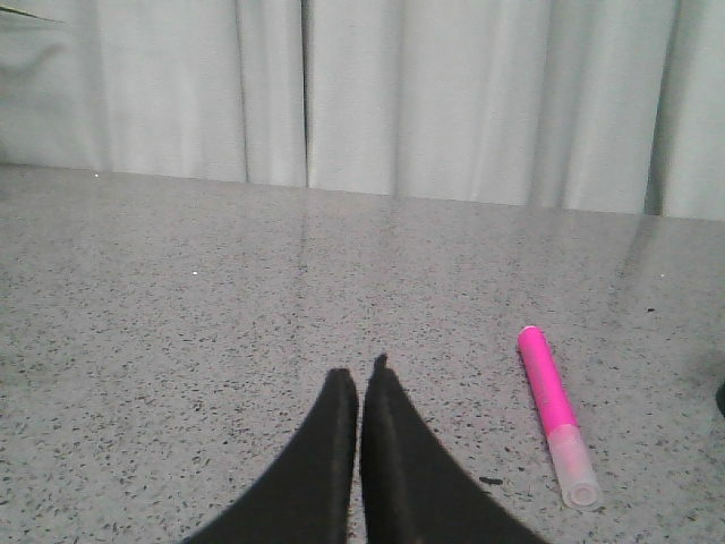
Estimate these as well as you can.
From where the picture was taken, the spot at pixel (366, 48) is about 24.1 in away.
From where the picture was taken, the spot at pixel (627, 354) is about 13.6 in away.
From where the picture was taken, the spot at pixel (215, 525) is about 2.5 in away.
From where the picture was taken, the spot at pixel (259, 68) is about 25.0 in away.
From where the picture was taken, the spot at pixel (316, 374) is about 11.8 in away.
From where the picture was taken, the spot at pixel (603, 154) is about 25.2 in away.
